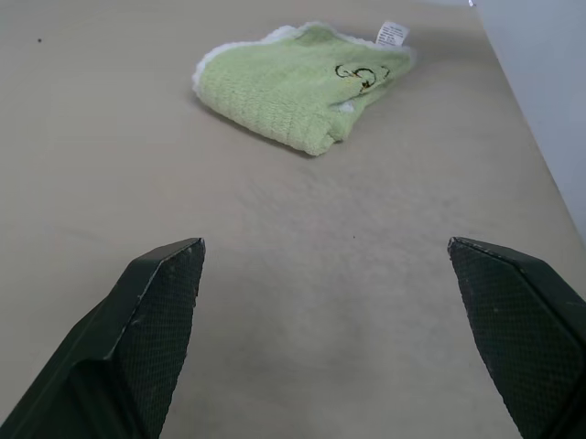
The depth of the point at <363, 58> is 30.8 cm.
The direct distance between the point at <361, 375> and the point at <515, 270> works out to 9.6 cm.
Ranking the point at <360, 129> and the point at <515, 270> by depth, the farther comes out as the point at <360, 129>.
Relative to the camera, the point at <406, 417> sits at a depth of 13.9 cm.
